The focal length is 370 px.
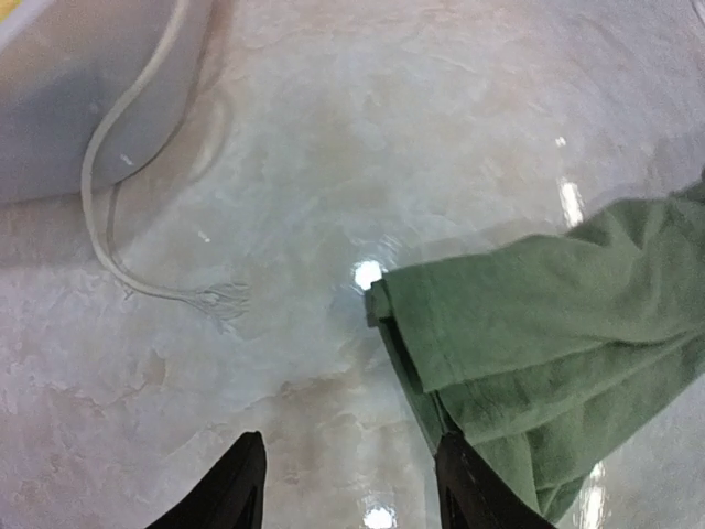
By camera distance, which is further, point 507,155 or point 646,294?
point 507,155

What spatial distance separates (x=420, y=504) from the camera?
176 millimetres

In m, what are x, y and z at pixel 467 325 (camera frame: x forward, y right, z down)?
(0.171, 0.056, 0.032)

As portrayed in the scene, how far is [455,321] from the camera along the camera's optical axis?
17.2 centimetres

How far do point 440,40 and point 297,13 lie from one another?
0.110m

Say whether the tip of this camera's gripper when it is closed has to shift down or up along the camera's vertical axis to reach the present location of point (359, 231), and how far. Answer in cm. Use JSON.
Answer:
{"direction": "up", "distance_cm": 6.8}

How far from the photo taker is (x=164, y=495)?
0.172 m

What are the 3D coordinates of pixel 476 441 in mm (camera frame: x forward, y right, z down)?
(163, 62, 90)

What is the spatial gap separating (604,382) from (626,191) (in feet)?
0.465

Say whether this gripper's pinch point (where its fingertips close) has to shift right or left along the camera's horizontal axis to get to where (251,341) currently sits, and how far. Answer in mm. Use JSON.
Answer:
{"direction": "left", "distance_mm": 53}

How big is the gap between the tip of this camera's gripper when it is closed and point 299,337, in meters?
0.106

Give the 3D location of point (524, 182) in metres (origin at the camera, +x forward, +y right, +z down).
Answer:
(0.217, 0.111, -0.049)

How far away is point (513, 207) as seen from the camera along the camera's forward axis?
21.3cm

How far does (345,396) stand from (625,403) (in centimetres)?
17.0

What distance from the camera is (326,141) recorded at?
0.219m

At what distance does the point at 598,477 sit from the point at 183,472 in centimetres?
25.7

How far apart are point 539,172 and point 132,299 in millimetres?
266

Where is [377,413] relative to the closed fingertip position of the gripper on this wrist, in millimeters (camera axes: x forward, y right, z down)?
(95, 14, 29)

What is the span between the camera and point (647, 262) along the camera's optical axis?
180mm

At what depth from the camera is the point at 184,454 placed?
0.586 feet

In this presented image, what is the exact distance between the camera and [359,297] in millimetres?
200

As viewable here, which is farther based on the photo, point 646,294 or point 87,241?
point 87,241

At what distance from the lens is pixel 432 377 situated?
0.169m

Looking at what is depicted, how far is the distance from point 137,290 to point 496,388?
206 millimetres
